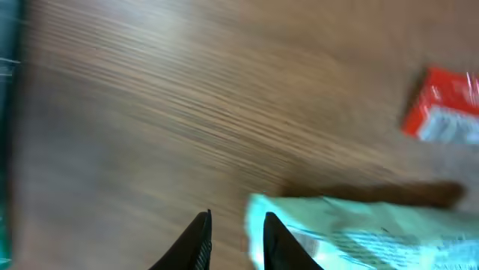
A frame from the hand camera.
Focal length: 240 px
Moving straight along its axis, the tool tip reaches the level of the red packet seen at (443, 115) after 4.6 centimetres.
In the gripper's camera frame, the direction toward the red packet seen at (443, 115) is up.
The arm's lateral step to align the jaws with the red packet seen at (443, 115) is 10.7 centimetres right.
